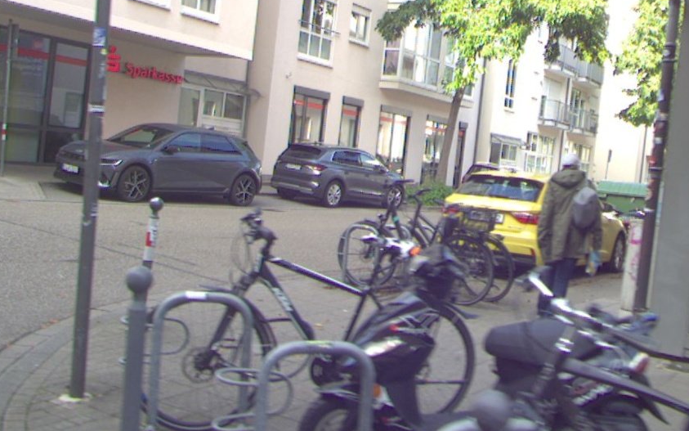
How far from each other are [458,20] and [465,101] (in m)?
9.79

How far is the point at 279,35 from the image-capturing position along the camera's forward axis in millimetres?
24775

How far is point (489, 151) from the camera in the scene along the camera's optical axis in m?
36.3

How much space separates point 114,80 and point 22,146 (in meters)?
2.75

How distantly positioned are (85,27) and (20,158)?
3.33 meters

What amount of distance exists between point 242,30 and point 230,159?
410 centimetres

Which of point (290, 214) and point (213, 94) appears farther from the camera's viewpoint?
point (213, 94)

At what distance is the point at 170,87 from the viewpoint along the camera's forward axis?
22394 mm

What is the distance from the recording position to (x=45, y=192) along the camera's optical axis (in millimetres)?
15975

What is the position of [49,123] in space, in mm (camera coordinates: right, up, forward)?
(-6892, 2098, 19807)

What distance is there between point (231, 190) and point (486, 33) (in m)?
9.54

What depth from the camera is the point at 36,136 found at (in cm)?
1989

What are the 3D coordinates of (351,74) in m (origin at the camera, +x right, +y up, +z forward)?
(0.31, 4.75, 28.01)

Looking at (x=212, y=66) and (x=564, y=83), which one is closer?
(x=212, y=66)

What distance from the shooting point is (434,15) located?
86.6ft

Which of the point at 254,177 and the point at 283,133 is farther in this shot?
the point at 283,133

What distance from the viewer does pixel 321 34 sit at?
2652 centimetres

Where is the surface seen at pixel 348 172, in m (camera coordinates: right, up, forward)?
(0.15, 1.12, 21.66)

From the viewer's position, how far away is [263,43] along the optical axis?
82.2 feet

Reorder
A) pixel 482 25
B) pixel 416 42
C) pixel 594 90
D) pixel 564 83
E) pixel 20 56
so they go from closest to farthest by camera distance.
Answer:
pixel 20 56 → pixel 482 25 → pixel 416 42 → pixel 564 83 → pixel 594 90

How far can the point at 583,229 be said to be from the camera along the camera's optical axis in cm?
728

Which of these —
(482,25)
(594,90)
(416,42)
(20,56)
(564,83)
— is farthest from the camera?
(594,90)

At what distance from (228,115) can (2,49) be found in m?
8.36
